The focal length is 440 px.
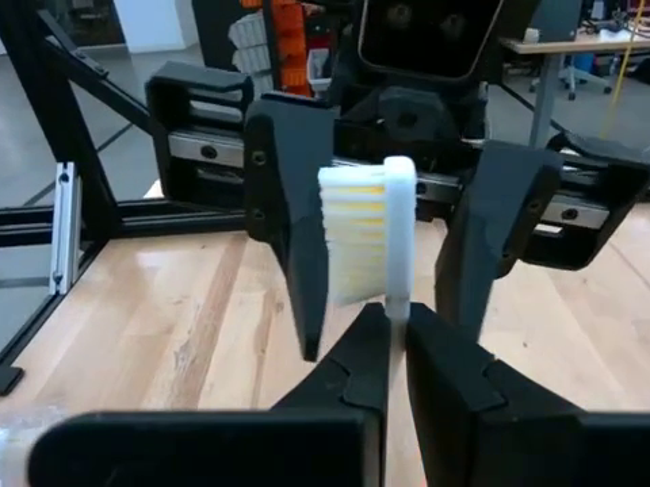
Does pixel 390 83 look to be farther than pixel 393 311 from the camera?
Yes

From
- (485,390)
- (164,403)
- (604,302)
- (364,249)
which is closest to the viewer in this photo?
(485,390)

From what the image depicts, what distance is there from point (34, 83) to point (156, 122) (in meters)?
0.411

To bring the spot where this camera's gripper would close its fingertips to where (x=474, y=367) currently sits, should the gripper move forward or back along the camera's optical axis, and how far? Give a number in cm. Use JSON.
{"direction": "back", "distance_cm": 3.9}

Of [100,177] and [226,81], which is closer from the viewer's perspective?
[226,81]

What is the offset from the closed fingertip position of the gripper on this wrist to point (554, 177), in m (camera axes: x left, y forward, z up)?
(-0.060, 0.035, 0.041)

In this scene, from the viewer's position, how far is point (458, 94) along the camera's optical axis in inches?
6.62

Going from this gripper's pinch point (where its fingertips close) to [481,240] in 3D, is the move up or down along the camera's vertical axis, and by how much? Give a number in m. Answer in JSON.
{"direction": "up", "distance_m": 0.020}

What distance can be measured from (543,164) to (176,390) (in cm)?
32.8

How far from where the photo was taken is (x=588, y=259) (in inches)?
6.95

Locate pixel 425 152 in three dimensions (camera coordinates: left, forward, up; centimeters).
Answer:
(-3.9, 16.6, 3.5)

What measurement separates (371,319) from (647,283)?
44.4 centimetres

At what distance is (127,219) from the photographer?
58.6 cm

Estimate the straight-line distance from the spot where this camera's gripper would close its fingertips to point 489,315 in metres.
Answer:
0.323

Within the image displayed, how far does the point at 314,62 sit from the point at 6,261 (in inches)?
68.56

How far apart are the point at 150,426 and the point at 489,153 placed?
0.134m

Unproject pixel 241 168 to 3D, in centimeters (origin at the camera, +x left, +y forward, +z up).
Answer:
(3.3, 17.8, 3.0)

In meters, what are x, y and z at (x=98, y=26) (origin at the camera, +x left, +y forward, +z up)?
(2.428, 4.843, 2.334)

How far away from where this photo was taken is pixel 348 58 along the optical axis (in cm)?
17.1

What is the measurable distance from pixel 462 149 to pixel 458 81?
2.7 cm

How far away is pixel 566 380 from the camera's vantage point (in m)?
0.329

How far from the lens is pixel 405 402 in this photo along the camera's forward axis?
331mm

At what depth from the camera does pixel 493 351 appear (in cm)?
36.3

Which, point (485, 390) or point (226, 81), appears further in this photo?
point (226, 81)

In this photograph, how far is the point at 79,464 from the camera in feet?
0.122

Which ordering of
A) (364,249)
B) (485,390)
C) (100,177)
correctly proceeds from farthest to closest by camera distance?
(100,177) > (364,249) > (485,390)

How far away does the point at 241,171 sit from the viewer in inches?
7.12
